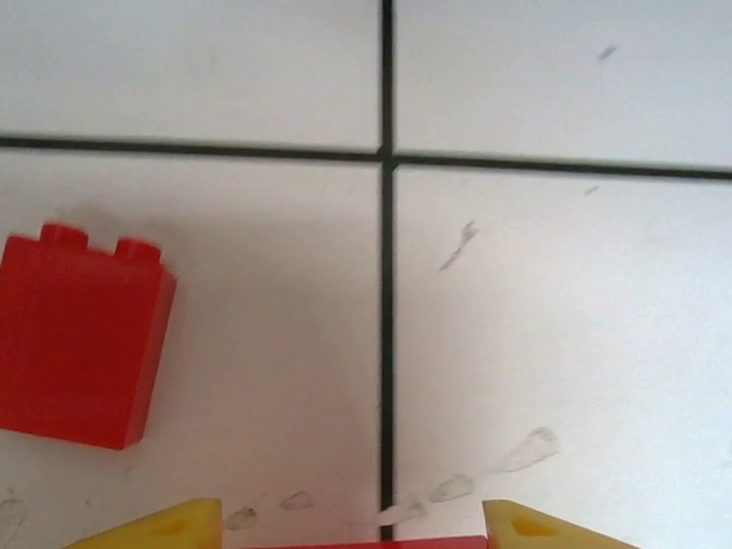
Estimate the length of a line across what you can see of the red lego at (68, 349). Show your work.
Actual size ≈ 3.8 cm
Opposite edges: (49, 436), (91, 248)
Apparent size = sqrt((91 - 49)^2 + (436 - 248)^2) = 193 px
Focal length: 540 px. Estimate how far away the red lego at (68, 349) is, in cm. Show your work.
Distance = focal length * actual size / apparent size = 540 * 3.8 / 193 = 10.6 cm
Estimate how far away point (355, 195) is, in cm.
13.1
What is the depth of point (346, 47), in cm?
13.4
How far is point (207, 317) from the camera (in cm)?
12.5
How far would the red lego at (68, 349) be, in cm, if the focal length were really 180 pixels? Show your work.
Distance = focal length * actual size / apparent size = 180 * 3.8 / 193 = 3.5 cm
